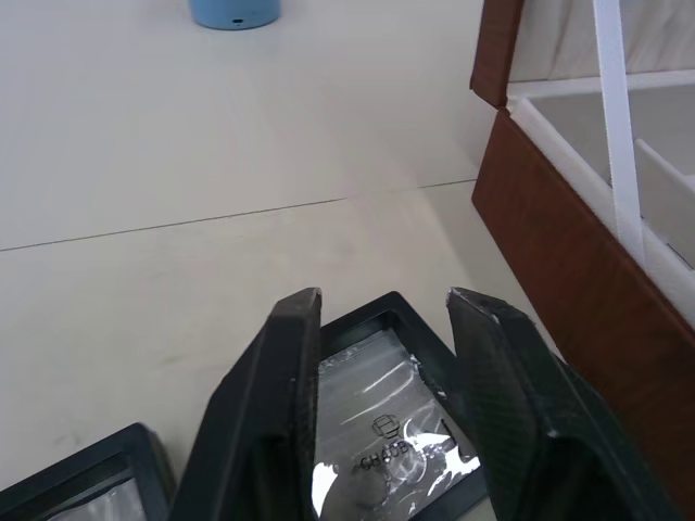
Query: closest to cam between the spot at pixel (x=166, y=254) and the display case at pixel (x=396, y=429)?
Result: The display case at pixel (x=396, y=429).
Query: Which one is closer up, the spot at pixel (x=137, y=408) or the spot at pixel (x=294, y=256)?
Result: The spot at pixel (x=137, y=408).
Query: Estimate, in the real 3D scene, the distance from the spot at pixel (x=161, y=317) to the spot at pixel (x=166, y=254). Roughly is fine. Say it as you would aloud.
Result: Thirty-five millimetres.
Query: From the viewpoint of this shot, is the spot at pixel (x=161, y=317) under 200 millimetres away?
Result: Yes.
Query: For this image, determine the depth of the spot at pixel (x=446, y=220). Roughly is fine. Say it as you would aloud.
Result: Two hundred ten millimetres.
